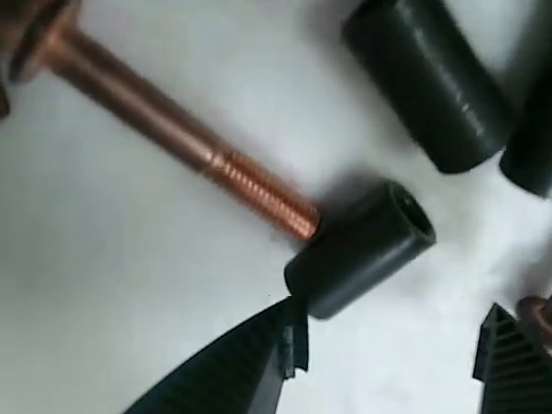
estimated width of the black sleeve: 0.02 m
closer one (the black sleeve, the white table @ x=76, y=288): The black sleeve
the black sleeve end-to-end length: 0.04 m
